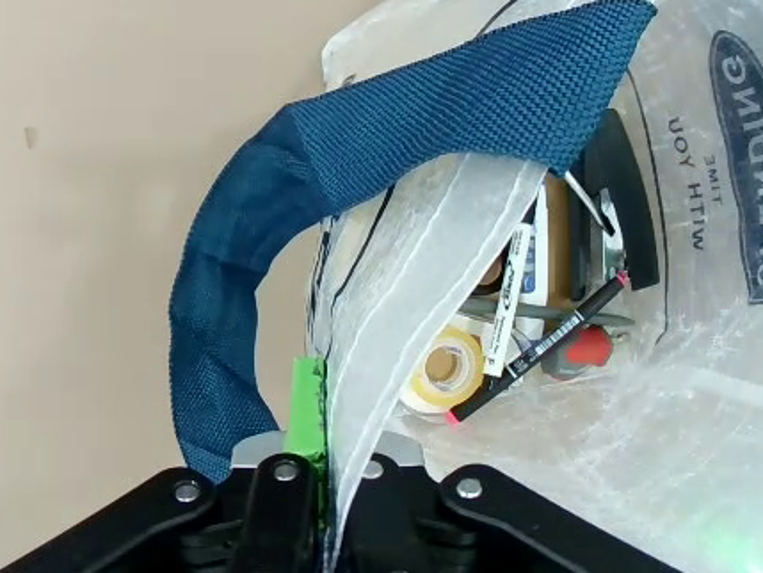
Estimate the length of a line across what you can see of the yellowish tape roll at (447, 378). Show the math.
True size ≈ 3.4 cm
Edge pixels: (424, 412), (474, 337)
Size in the image = √((474 − 424)² + (412 − 337)²) = 90 px
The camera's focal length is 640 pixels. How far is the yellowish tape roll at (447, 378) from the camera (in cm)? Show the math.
Distance from the camera = focal length × true size / size in the image = 640 × 3.4 / 90 = 24.2 cm
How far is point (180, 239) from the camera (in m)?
0.377
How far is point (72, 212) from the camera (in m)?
0.365
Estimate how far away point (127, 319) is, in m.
0.371
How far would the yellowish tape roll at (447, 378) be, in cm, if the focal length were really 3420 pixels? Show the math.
Distance from the camera = focal length × true size / size in the image = 3420 × 3.4 / 90 = 129.2 cm
